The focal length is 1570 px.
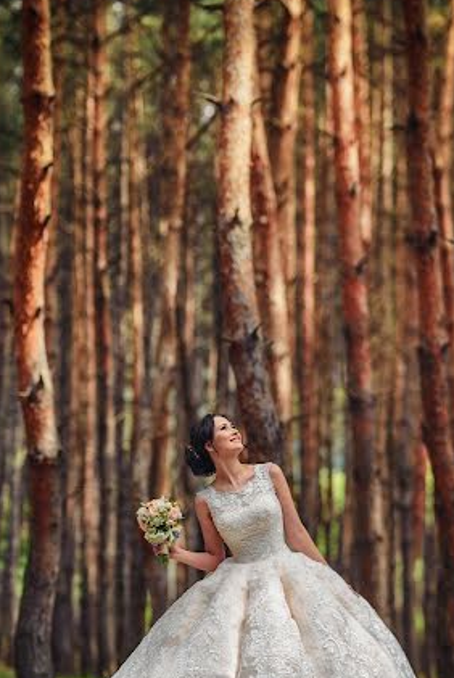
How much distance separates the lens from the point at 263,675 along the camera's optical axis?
265 inches

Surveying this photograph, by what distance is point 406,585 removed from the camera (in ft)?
68.8

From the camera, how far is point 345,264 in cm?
1301

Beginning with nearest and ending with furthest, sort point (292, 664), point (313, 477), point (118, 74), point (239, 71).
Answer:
point (292, 664) < point (239, 71) < point (313, 477) < point (118, 74)

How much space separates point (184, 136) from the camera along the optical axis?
15.8m

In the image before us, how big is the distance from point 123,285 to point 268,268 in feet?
49.8

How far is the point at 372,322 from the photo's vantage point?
73.1ft

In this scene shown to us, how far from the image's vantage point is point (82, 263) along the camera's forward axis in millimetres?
19711

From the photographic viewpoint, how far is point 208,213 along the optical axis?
27.4 metres

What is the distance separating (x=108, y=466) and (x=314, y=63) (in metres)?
5.97

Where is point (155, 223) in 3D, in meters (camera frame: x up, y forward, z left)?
(2.09, 28.38, 1.29)

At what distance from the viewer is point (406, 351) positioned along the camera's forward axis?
2081cm

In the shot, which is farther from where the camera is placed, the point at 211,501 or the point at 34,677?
the point at 34,677

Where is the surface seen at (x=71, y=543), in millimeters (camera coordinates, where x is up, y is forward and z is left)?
(-2774, 21209, 2108)

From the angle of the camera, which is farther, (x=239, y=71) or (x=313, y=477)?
(x=313, y=477)

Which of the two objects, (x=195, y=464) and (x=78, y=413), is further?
(x=78, y=413)

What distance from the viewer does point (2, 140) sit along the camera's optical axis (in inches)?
896

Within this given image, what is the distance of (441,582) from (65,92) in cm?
1262

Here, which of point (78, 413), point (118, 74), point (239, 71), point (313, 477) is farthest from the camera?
point (118, 74)

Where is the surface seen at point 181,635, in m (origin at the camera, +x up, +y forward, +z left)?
(-1.35, 7.09, 0.21)

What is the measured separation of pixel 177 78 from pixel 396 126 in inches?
184

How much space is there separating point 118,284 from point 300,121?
13.2 ft

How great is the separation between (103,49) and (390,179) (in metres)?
7.36
